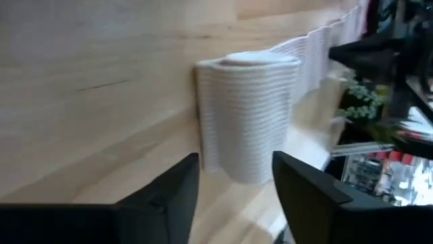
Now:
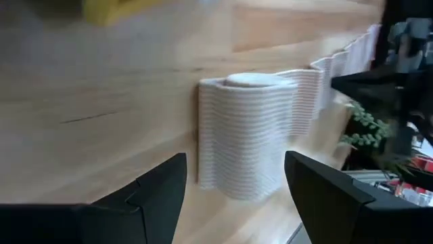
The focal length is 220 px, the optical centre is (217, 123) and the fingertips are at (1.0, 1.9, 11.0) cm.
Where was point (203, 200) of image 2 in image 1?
[210, 183]
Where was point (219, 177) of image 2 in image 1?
[223, 160]
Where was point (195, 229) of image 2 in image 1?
[203, 211]
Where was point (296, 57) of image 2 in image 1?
[297, 26]
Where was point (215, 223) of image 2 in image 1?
[220, 204]
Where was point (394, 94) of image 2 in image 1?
[391, 60]
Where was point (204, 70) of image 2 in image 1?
[212, 38]
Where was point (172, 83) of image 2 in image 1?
[179, 52]
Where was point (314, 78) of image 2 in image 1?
[314, 48]
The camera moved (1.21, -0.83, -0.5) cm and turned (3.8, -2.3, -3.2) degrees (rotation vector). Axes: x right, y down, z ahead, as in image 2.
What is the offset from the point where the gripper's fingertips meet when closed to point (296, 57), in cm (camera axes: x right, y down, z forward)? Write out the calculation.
Match in image 1: (297, 26)
Lens distortion: small
With the camera's turn undone = (297, 26) rotated by (-3.8, 2.3, 3.2) degrees = (310, 46)
Disparity in x = 310 − 296 = 14 px
Pixels from centre = 310 − 217 = 93 px
Depth = (focal length × move right − pixels from centre × move ahead) ÷ disparity = (220 × 1.21 − 93 × (-0.5)) ÷ 14 = (266.2 − (-46.5)) ÷ 14 = 312.7 ÷ 14 = 22.3 cm
Right of the camera = (x − centre x) × depth ÷ focal length = (296 − 217) × 22.3 ÷ 220 = 8.0 cm
Down from the camera = (y − centre y) × depth ÷ focal length = (57 − 123) × 22.3 ÷ 220 = -6.7 cm
From the fingertips = (right, down, depth) − fingertips = (8.0, -6.7, 22.3) − (1.0, 1.9, 11.0) = (7.0, -8.6, 11.3) cm
Is that point where the fingertips would close? no
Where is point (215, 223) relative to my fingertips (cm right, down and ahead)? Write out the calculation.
Match in image 1: (220, 204)
Lens distortion: small
With the camera's turn undone = (220, 204) rotated by (-3.8, 2.3, 3.2) degrees = (224, 221)
Disparity in x = 224 − 215 = 9 px, too small to triangulate
Estimated depth ≈ 19.2 cm
Right of the camera = (x − centre x) × depth ÷ focal length = (215 − 217) × 19.2 ÷ 220 = -0.2 cm
Down from the camera = (y − centre y) × depth ÷ focal length = (223 − 123) × 19.2 ÷ 220 = 8.7 cm
From the fingertips = (right, down, depth) − fingertips = (-0.2, 8.7, 19.2) − (1.0, 1.9, 11.0) = (-1.2, 6.8, 8.2) cm
Is that point where the fingertips would close? no
